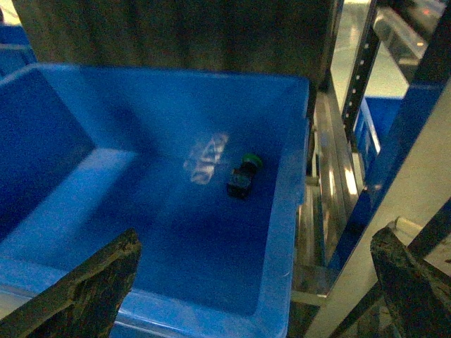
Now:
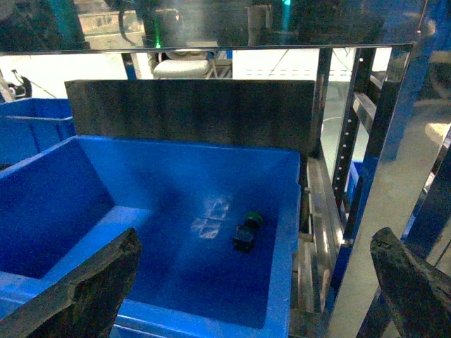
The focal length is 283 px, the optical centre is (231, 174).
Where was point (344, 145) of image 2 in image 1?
[358, 76]
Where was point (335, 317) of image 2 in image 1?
[344, 277]
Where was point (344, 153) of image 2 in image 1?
[357, 87]
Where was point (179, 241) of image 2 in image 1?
[166, 188]
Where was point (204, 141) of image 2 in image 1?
[191, 68]
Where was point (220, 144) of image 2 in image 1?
[210, 70]
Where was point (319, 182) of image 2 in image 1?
[327, 119]
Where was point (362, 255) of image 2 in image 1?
[392, 211]
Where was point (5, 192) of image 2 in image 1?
out of view
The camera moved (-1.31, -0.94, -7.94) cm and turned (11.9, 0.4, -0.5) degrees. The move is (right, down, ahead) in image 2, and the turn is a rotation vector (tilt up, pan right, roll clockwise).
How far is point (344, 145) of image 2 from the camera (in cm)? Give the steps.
In image 1: (358, 76)
Lens distortion: small
Corrected for the turn = (358, 76) rotated by (-11.9, -0.4, 0.5) degrees = (350, 139)
Disparity in x = 350 - 344 = 6 px, too small to triangulate
Depth by eye ≈ 97.0 cm
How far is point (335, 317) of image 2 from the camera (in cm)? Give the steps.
In image 1: (344, 277)
Lens distortion: small
Corrected for the turn = (344, 277) rotated by (-11.9, -0.4, 0.5) degrees = (352, 351)
Disparity in y = 351 - 317 = 34 px
Pixels from centre = 351 - 174 = 177 px
Depth = (focal length × move down - pixels from centre × move ahead) / disparity = (283 × (-0.94) - 177 × (-7.94)) / 34 = (-266.02 - (-1405.38)) / 34 = 1139.36 / 34 = 33.5 cm
